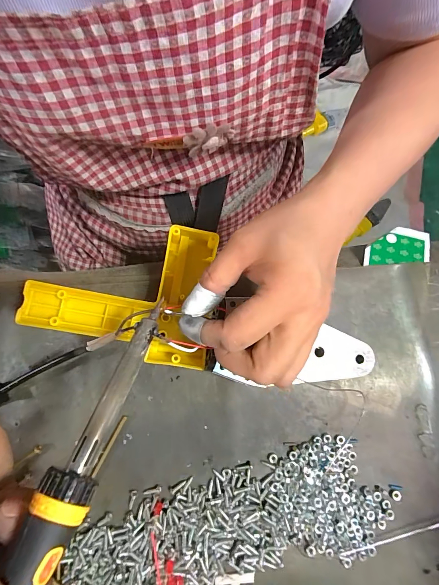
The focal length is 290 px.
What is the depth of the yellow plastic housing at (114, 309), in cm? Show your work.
Edges: (15, 321), (218, 238)
Actual size ≈ 18.5 cm
Size in the image = sqrt((218 - 15)^2 + (321 - 238)^2) = 219 px
Distance = focal length * actual size / size in the image = 290 * 18.5 / 219 = 24.5 cm
